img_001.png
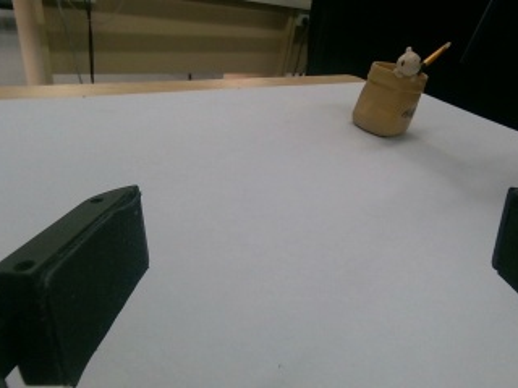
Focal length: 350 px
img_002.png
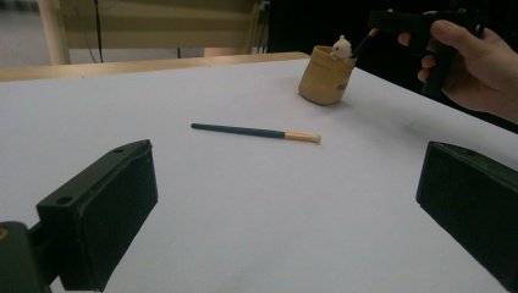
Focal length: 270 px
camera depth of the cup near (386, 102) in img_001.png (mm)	423
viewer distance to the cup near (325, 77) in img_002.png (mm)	408
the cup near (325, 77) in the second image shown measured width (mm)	70
